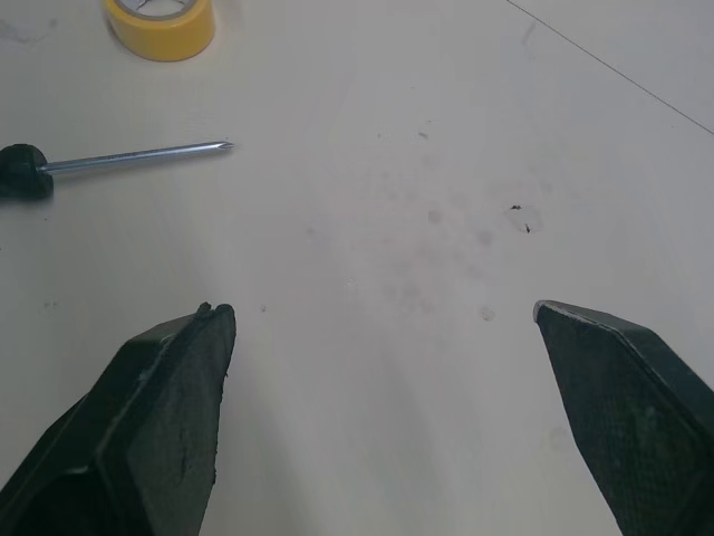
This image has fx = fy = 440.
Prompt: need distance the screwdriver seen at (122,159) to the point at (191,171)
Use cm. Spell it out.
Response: three centimetres

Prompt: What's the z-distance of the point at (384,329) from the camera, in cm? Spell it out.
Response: eighteen centimetres

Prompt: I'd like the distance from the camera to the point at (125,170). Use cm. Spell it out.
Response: eighteen centimetres

